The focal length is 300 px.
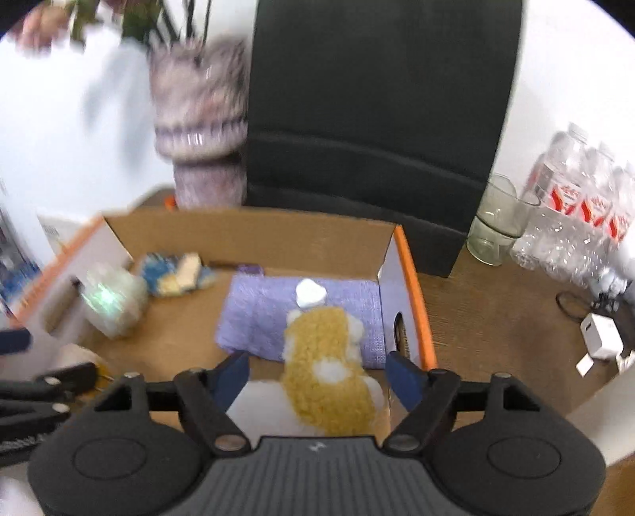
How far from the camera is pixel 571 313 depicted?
11.58 inches

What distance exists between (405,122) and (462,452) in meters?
0.265

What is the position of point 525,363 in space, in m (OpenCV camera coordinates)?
(0.213, 0.080, 0.242)

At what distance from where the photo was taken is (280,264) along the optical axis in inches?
11.75

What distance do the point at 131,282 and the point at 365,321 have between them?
0.703 feet

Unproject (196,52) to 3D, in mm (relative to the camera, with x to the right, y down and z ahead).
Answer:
(-125, -238, 210)

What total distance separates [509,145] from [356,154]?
224mm

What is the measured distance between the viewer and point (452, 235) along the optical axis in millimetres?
287

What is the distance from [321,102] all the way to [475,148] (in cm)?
15.0

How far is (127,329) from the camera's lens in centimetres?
22.6

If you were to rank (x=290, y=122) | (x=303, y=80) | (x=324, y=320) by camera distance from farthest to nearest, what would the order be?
1. (x=290, y=122)
2. (x=303, y=80)
3. (x=324, y=320)

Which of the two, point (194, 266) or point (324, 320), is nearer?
point (324, 320)

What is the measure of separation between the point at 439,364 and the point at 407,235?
0.141 metres

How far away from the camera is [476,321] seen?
28.0cm

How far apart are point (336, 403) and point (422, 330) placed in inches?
2.76

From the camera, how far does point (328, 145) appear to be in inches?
10.63

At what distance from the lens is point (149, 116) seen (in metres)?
0.390

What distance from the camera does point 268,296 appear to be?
0.270 m

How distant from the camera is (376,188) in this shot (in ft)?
0.941

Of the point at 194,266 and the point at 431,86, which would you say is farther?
the point at 194,266

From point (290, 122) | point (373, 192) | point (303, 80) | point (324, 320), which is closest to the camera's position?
point (324, 320)

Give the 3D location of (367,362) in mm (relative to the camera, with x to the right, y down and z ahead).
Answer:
(39, 62, 232)

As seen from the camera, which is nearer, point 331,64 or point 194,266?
point 331,64
